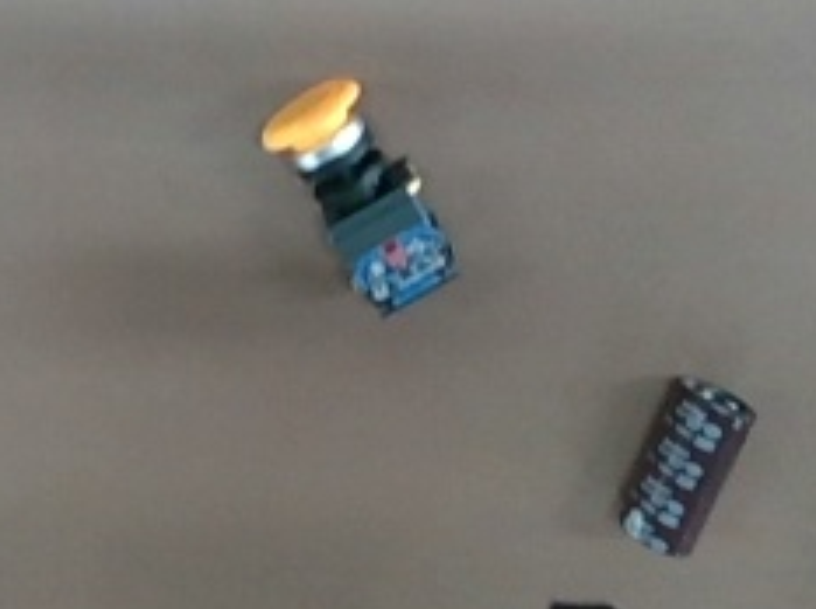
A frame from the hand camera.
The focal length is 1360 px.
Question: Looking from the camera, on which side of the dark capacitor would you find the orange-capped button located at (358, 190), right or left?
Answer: Left.

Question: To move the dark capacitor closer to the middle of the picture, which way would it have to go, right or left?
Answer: Left.

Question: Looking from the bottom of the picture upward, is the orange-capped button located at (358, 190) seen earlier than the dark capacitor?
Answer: No.

